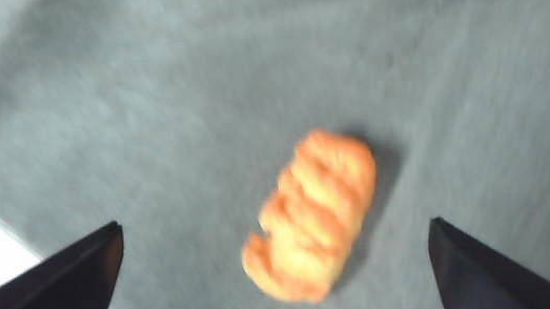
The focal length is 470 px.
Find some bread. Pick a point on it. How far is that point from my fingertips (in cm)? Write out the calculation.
Where the fingertips would meet: at (279, 235), depth ≈ 12.3 cm
Bread: at (310, 220), depth ≈ 28.6 cm
Forward = object depth - fingertip depth = 28.6 - 12.3 = 16.3 cm
Right of the fingertips ≈ 2.0 cm
Down from the fingertips ≈ 3.0 cm
Total distance = sqrt(forward^2 + right^2 + down^2) = sqrt(16.3^2 + 2.0^2 + 3.0^2) = 16.7 cm
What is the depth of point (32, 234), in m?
0.410
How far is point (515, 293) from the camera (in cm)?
8.5
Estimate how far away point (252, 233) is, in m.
0.335
